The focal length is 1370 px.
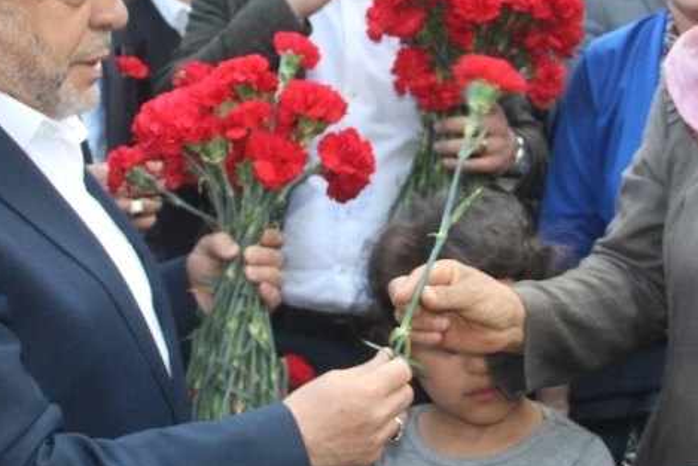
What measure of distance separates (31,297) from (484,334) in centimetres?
87

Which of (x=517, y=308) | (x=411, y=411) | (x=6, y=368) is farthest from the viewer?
(x=411, y=411)

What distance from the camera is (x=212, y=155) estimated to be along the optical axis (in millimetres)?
2678

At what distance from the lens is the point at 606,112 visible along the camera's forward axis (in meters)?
3.51

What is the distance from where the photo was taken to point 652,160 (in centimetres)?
268

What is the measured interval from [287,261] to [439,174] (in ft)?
1.75

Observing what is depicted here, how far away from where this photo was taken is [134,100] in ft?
14.9

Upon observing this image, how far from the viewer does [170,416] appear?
2.42 m

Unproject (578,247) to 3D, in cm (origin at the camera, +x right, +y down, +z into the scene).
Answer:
(57, 4, 339)

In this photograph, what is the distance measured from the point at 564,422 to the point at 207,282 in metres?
0.81

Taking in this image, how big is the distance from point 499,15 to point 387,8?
0.26 meters

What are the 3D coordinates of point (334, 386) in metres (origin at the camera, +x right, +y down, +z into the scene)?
(-0.02, 0.25, 2.27)

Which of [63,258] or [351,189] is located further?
[351,189]

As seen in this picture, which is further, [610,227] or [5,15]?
[610,227]

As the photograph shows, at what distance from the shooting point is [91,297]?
7.31 ft

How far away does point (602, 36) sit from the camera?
4015 mm

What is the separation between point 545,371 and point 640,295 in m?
0.25

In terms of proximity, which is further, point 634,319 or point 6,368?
point 634,319

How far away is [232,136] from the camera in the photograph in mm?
2618

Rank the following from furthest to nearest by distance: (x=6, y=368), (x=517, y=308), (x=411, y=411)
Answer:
1. (x=411, y=411)
2. (x=517, y=308)
3. (x=6, y=368)

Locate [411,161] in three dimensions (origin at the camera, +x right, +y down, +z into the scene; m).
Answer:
(0.17, -0.19, 3.63)

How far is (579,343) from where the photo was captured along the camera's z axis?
2.64m

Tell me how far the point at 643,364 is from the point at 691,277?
1.02 m
